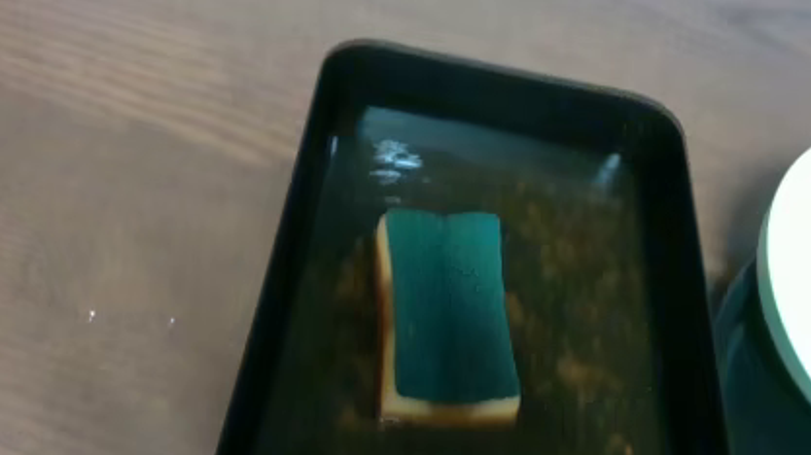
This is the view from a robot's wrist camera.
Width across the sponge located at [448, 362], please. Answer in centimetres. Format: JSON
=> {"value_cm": 5.2}
